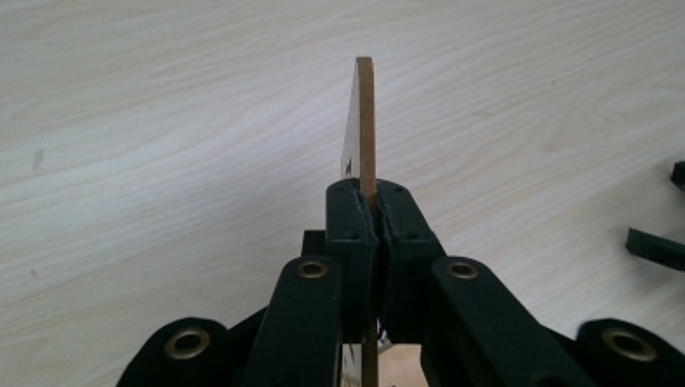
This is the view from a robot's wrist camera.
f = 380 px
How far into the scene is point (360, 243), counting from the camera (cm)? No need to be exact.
8 centimetres or so.
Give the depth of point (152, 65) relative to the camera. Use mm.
About 302 millimetres.
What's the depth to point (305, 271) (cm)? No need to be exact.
Its depth is about 8 centimetres.
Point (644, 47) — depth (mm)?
It's 416 millimetres away.
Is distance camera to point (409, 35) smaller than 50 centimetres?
yes
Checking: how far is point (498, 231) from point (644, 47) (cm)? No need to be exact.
approx 29 centimetres
